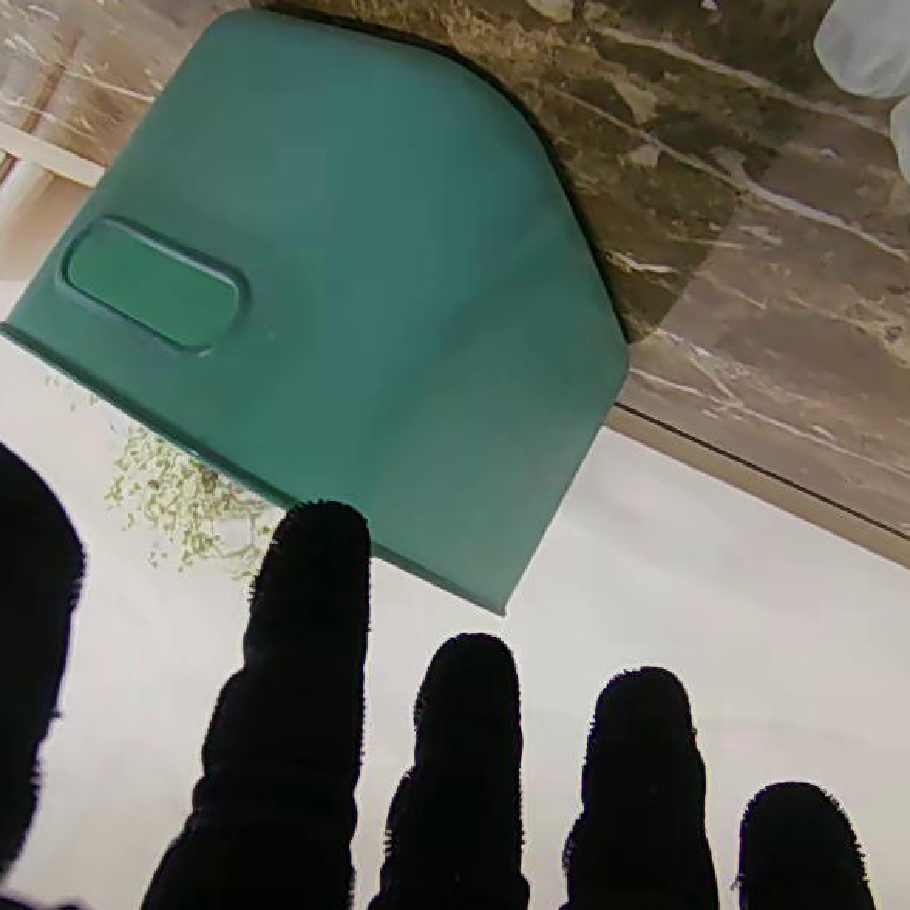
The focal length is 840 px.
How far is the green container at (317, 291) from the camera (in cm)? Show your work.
Physical size ≈ 14.2 cm
Edges: (242, 482), (481, 79)
Size in pixels = √((481 − 242)² + (482 − 79)²) = 469 px
Distance = focal length × physical size ÷ size in pixels = 840 × 14.2 ÷ 469 = 25.4 cm
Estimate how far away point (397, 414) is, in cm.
27.2
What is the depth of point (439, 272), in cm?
26.2
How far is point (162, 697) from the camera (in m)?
0.704
